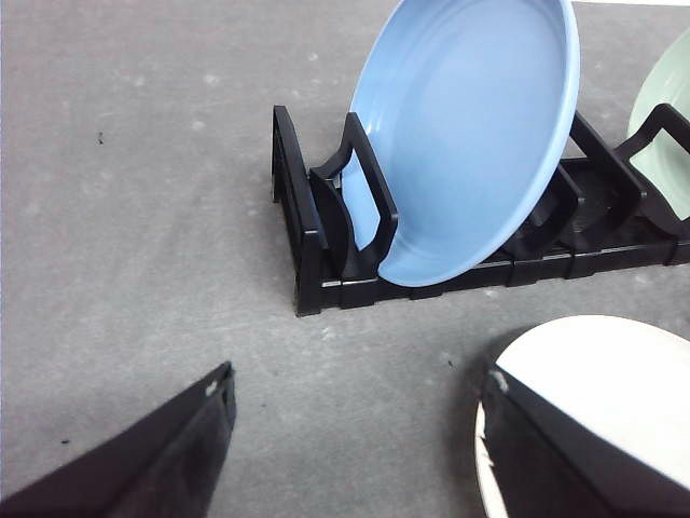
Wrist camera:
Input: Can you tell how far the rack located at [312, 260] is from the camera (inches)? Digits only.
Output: 11.3
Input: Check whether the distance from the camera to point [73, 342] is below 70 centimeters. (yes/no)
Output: Yes.
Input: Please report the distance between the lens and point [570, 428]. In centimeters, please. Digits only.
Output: 9.3
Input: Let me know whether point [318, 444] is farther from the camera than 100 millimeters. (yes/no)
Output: Yes.
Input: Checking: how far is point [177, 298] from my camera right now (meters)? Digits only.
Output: 0.319
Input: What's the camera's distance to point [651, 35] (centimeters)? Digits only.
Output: 68.5
